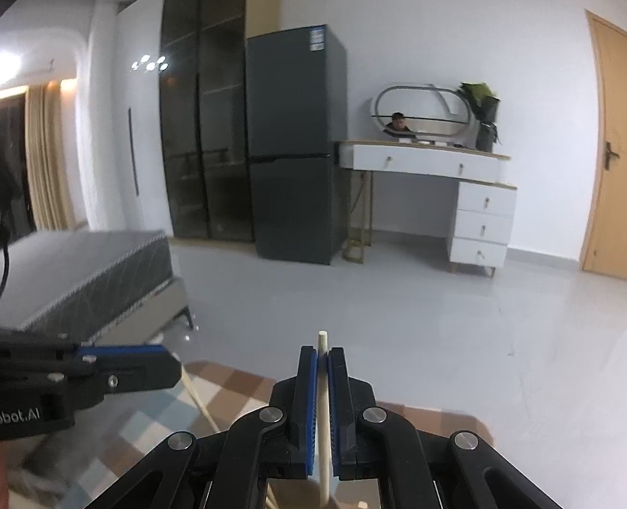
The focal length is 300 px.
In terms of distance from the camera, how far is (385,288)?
1.50 metres

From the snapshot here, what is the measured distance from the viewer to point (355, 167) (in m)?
1.51

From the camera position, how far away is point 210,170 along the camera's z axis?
187.4 centimetres

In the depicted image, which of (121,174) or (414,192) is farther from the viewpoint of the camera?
(121,174)

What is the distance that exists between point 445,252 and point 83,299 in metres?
2.05

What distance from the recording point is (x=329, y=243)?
172.6cm

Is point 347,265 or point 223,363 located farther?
point 347,265

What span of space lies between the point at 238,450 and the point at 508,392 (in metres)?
1.09

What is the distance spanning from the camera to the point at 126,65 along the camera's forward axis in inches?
69.52

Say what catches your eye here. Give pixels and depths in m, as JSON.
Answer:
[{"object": "bed", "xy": [76, 273], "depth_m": 0.762}, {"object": "dark fridge", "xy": [291, 149], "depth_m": 1.551}]

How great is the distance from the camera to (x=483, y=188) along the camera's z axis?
53.04 inches

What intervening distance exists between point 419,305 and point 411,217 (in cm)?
87.7

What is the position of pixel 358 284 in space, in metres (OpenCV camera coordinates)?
(0.235, 0.159, 1.540)

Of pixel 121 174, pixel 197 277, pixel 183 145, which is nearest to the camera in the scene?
pixel 197 277

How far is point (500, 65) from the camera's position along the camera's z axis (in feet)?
4.50

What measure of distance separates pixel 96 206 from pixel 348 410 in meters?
2.84

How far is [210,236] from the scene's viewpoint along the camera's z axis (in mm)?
2094

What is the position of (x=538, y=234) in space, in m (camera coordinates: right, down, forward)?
(1.638, -0.185, 1.707)
